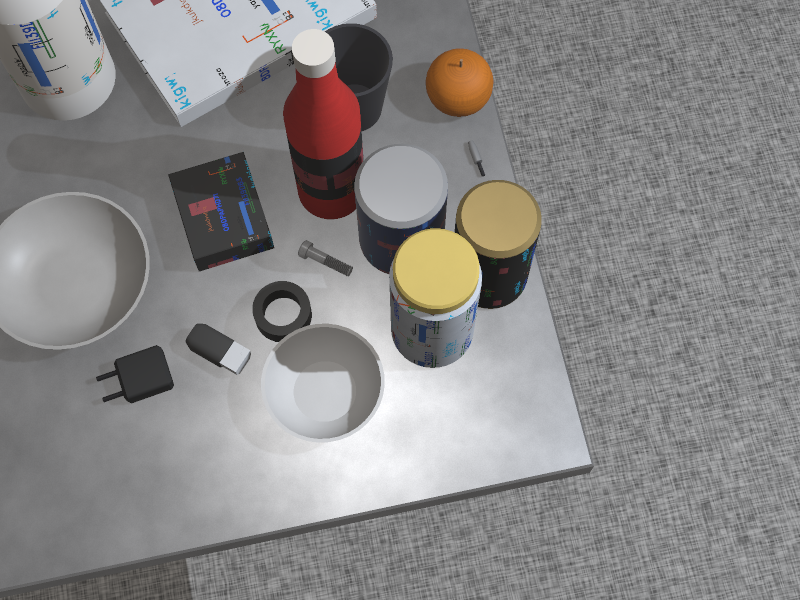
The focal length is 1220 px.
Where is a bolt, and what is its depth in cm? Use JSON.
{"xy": [323, 258], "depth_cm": 104.2}
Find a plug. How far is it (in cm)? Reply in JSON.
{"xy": [218, 348], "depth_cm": 100.7}
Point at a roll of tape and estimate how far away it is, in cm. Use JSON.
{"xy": [274, 294], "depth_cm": 103.1}
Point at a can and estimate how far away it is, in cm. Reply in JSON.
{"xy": [500, 237], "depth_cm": 92.9}
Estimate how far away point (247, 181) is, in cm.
105.0
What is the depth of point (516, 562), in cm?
157.2
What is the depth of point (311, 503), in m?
0.98
